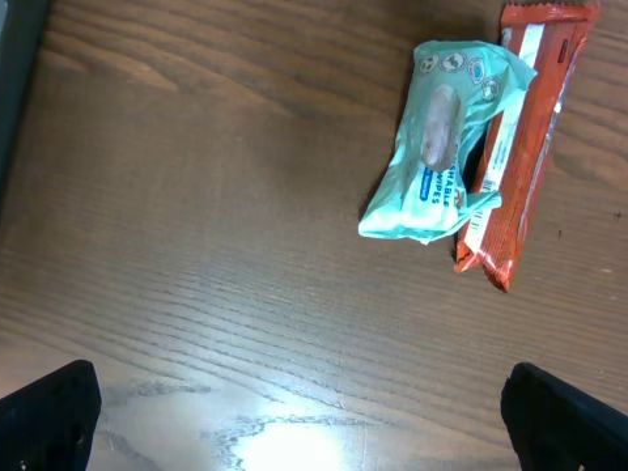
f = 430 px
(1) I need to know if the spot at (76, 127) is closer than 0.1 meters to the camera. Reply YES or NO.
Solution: NO.
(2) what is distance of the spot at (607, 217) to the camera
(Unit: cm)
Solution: 27.6 centimeters.
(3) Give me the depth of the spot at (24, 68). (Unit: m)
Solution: Maybe 0.245 meters.
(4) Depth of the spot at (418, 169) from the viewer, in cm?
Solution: Roughly 23.1 centimeters.
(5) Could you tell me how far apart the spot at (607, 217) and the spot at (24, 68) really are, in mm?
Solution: They're about 372 millimeters apart.
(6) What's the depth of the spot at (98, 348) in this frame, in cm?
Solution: Depth: 26.9 centimeters.
